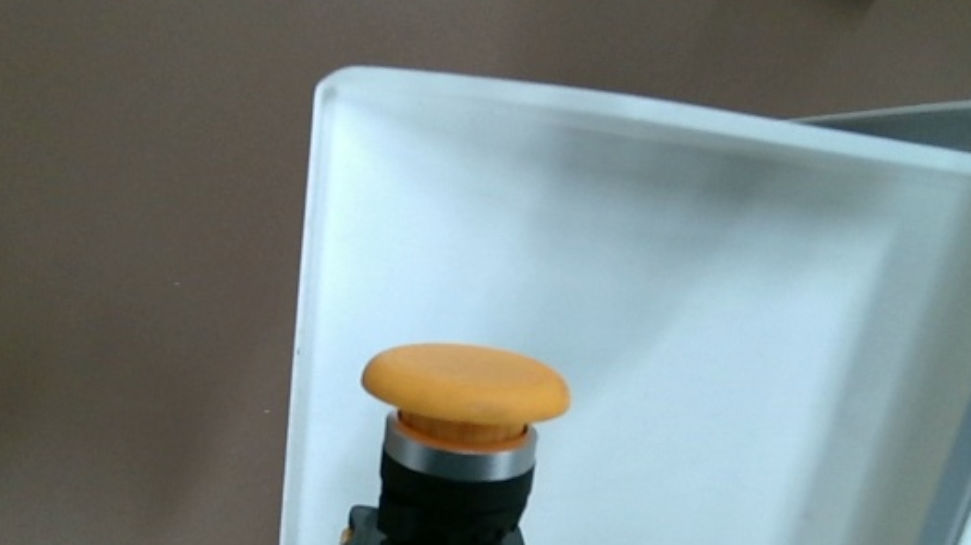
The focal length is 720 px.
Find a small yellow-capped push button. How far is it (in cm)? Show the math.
Position in the image: (465, 396)
Opposite edges: (374, 395), (568, 395)
Size in the image = 568 − 374 = 194 px
Real size ≈ 3.8 cm
Distance from the camera = focal length × real size ÷ size in the image = 720 × 3.8 ÷ 194 = 14.1 cm
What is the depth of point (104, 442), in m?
0.456
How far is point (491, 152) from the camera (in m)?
0.213
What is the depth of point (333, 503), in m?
0.249
